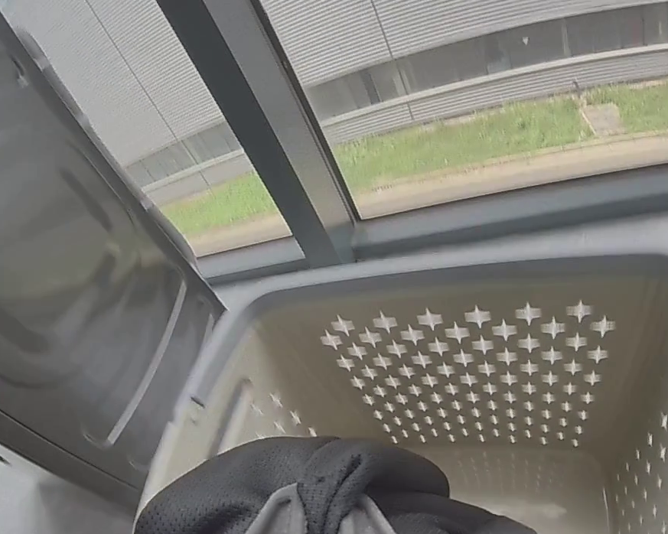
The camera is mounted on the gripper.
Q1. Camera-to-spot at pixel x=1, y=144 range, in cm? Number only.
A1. 35.9

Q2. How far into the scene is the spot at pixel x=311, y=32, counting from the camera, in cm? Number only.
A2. 60.1

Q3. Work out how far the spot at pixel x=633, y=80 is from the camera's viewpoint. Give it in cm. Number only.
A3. 55.8

